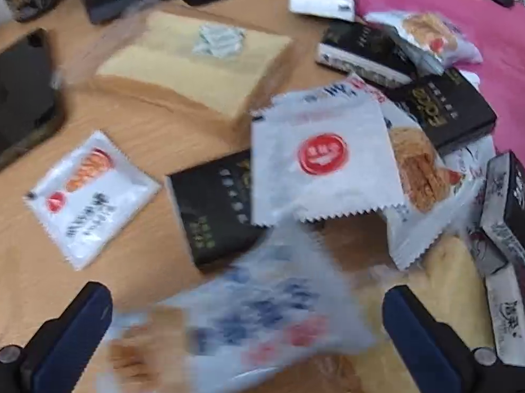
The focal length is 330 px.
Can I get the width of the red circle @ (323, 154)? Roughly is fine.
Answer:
2 cm
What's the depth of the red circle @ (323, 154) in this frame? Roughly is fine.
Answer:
14 cm
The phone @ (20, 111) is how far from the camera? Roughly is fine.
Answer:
19 cm
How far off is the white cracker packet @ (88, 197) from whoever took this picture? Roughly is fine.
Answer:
16 cm
